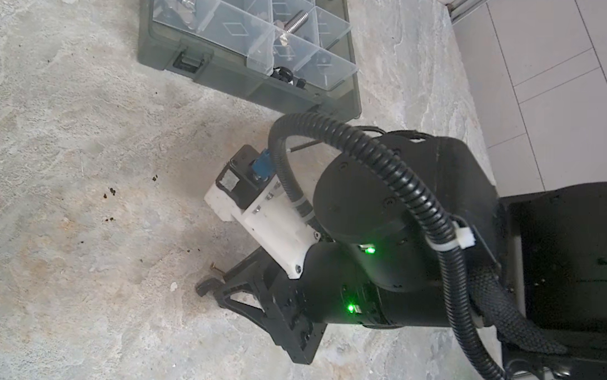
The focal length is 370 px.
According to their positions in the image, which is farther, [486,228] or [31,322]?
[31,322]

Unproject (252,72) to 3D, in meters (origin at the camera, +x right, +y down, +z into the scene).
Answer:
(-0.062, -0.123, 0.427)

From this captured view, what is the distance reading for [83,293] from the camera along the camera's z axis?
0.894 feet

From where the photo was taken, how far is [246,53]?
19.33 inches

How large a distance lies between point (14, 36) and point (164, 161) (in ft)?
0.577

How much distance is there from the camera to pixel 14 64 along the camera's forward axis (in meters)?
0.286

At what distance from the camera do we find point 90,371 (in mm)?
260

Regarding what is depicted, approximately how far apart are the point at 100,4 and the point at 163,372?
0.357m

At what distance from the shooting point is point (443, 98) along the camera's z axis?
2.735ft

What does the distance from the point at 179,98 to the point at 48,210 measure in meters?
0.188

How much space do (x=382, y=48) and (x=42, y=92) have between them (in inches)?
23.21

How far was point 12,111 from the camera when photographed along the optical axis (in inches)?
10.77

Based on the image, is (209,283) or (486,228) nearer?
(486,228)

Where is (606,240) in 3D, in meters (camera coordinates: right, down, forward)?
(0.138, 0.024, 0.226)

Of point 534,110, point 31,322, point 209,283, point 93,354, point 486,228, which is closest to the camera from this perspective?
point 486,228

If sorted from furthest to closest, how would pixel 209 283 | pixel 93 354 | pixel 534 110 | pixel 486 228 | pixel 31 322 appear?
1. pixel 534 110
2. pixel 209 283
3. pixel 93 354
4. pixel 31 322
5. pixel 486 228

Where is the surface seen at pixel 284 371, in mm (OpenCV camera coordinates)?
(-23, 180, 392)

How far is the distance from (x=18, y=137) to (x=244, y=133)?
0.250m

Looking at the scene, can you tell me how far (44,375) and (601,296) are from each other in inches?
13.38

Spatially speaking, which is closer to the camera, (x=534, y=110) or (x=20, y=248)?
(x=20, y=248)

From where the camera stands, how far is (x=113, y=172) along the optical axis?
322 mm

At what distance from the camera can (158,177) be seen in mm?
354

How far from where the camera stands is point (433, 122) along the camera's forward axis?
2.542 feet
